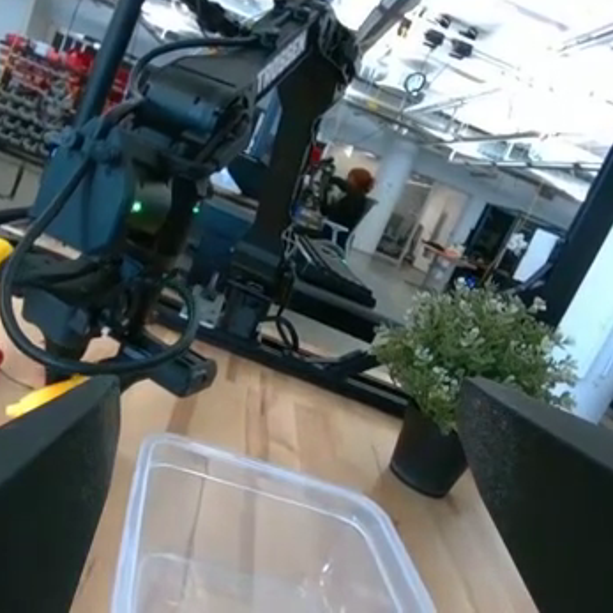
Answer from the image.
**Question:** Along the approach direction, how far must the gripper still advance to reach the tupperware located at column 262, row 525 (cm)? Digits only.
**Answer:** 22.7

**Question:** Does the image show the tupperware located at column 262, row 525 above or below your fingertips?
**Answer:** below

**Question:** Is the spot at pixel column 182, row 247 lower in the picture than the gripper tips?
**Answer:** no

